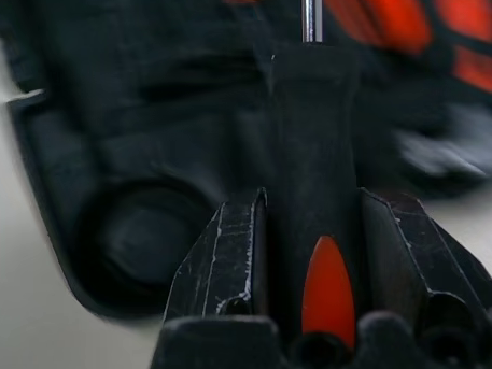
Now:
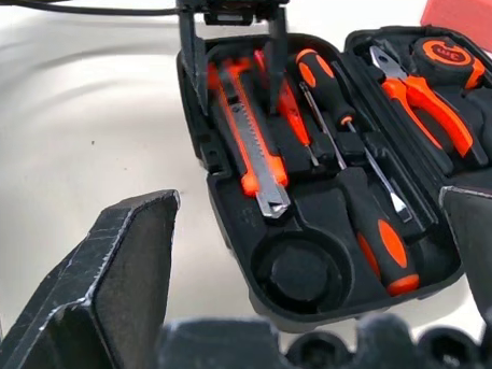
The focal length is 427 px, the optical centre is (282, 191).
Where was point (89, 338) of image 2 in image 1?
on the gripper
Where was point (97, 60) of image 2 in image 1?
out of view
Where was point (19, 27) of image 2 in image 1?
out of view
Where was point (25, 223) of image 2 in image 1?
out of view
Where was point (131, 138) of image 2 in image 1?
out of view
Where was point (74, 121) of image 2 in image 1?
out of view
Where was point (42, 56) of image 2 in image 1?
out of view
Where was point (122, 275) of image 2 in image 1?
on the gripper
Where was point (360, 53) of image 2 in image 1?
out of view
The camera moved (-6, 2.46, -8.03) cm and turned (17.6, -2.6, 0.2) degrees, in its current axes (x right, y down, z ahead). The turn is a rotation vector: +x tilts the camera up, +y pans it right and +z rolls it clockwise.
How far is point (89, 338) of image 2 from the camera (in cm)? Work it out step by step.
Same point in image 1: it moves with the camera, so can't triangulate
Depth ≈ 5.9 cm
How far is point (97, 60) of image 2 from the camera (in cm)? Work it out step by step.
Same point in image 1: out of view, so can't triangulate
Depth ≈ 33.6 cm
